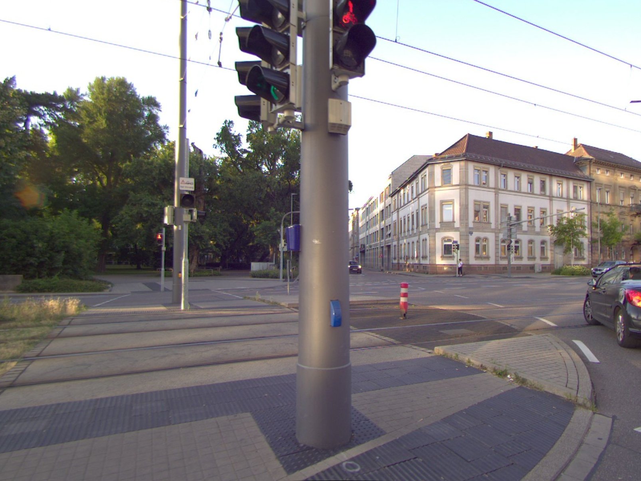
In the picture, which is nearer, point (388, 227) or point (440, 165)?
point (440, 165)

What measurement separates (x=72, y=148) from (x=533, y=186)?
52761 millimetres

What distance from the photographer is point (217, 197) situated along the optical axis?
53.0 meters

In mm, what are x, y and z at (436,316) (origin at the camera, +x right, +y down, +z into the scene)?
(2713, 1690, 9020)

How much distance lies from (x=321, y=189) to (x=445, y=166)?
140 feet

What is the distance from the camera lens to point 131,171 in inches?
1598

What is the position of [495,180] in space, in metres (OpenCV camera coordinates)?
(20.03, -6.63, 44.02)

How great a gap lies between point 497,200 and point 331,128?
151 feet

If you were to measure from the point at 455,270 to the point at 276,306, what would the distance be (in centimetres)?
3280

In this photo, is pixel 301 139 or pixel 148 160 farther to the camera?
pixel 148 160

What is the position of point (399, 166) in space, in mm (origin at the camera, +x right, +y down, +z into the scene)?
(13764, -12367, 67779)

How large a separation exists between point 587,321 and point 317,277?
8071 mm

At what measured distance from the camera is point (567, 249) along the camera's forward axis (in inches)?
1742

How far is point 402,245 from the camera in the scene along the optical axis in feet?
191

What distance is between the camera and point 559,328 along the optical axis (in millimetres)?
7500

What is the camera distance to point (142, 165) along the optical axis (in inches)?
1452

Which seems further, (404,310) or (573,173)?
(573,173)

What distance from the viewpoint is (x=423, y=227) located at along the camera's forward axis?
45.6 m

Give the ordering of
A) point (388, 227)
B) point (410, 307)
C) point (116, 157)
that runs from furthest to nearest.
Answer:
point (388, 227) > point (116, 157) > point (410, 307)

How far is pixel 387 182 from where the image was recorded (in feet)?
231

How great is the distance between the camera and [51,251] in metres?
21.6

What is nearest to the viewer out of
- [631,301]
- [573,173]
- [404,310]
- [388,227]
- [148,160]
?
[631,301]

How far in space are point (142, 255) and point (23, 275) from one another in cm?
5475
